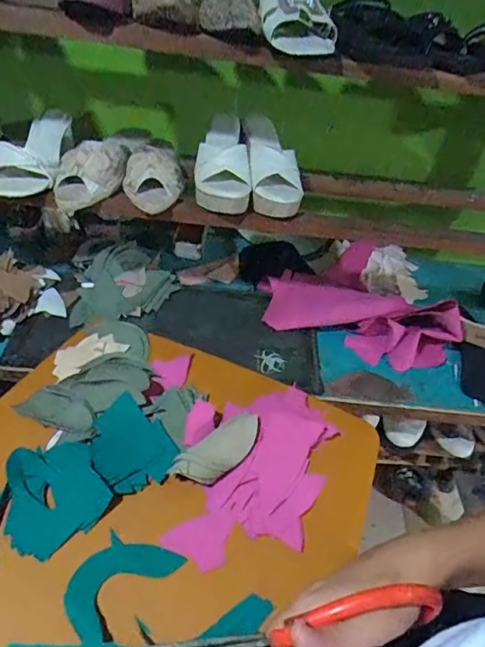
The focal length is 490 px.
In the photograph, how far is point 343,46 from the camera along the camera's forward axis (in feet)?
2.593

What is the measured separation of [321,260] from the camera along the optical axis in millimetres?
1120

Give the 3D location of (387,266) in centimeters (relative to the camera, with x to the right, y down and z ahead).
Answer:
(32.2, -12.7, 109.2)

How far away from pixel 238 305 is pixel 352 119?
1.426 feet

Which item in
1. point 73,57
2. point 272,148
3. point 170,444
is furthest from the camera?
point 73,57

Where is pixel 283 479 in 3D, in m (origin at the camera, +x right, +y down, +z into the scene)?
(0.050, 0.190, 0.596)

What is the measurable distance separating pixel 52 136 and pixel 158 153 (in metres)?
0.196

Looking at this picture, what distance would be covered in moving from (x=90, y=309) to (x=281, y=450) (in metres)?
0.498

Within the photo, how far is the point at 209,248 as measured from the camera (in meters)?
1.144

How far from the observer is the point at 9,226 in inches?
42.91

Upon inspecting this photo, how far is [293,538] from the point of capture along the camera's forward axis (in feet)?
1.791

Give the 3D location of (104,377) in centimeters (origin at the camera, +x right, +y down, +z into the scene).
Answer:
(-18.3, 7.2, 64.8)

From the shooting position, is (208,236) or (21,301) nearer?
(21,301)

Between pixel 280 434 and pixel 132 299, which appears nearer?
pixel 280 434

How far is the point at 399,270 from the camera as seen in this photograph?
43.28 inches

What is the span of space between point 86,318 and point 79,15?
1.619ft

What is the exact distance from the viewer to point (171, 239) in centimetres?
112.1

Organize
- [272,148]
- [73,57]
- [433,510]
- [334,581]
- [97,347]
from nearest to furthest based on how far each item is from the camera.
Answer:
[334,581] → [97,347] → [272,148] → [73,57] → [433,510]

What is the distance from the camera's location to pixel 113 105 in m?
1.066

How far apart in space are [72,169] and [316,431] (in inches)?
20.69

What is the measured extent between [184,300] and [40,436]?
442 millimetres

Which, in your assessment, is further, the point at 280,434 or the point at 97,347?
the point at 97,347

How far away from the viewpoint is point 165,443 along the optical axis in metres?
0.608
